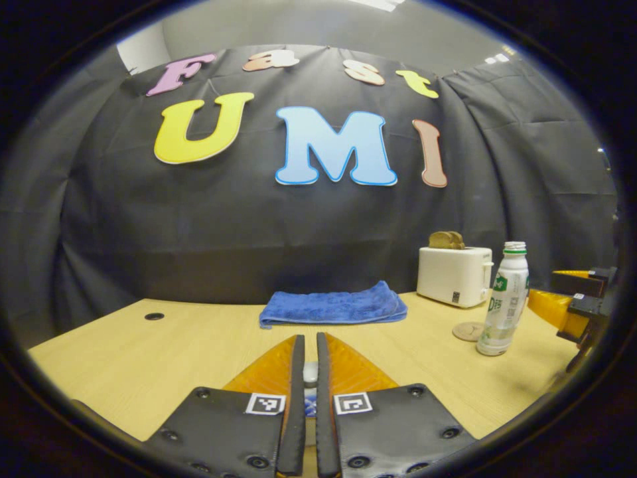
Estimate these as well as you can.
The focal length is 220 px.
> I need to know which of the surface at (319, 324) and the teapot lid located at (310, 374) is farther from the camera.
surface at (319, 324)
